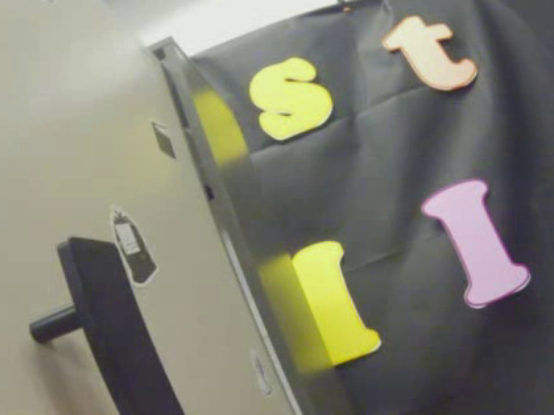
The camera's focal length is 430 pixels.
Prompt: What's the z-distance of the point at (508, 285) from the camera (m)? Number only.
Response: 0.803

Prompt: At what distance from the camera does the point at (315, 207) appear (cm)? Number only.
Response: 99.8

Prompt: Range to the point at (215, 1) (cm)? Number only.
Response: 125.0

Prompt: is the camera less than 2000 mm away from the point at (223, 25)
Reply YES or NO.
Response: YES

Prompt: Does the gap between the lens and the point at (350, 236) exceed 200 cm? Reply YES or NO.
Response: NO

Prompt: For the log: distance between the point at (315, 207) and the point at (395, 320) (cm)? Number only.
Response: 35.2

